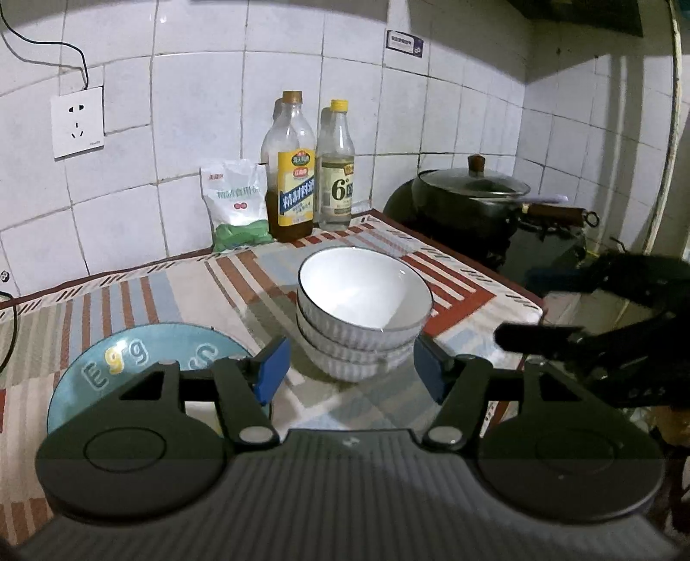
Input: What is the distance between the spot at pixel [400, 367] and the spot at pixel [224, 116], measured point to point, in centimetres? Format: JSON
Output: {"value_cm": 45.2}
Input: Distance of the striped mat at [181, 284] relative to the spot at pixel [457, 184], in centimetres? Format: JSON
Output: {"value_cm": 53.4}
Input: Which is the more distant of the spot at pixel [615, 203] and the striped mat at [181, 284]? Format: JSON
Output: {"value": "spot at pixel [615, 203]"}
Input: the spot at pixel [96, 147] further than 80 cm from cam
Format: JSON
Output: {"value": false}
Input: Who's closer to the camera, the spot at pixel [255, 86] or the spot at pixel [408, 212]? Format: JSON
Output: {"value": "spot at pixel [255, 86]"}
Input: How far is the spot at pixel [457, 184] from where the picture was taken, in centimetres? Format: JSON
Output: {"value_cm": 60.9}
